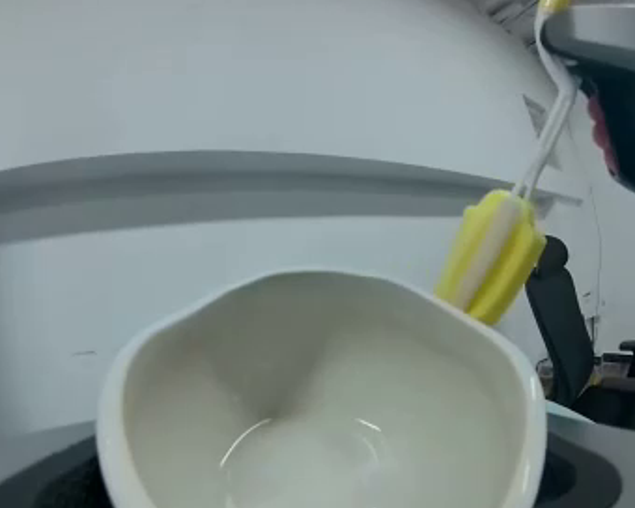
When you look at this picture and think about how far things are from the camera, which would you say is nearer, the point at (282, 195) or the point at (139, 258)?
point at (139, 258)
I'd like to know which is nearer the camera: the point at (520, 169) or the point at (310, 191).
point at (310, 191)
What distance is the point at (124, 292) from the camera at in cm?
77.7
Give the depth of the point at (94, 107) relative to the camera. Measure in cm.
66.4
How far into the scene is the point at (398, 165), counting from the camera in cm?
110.9
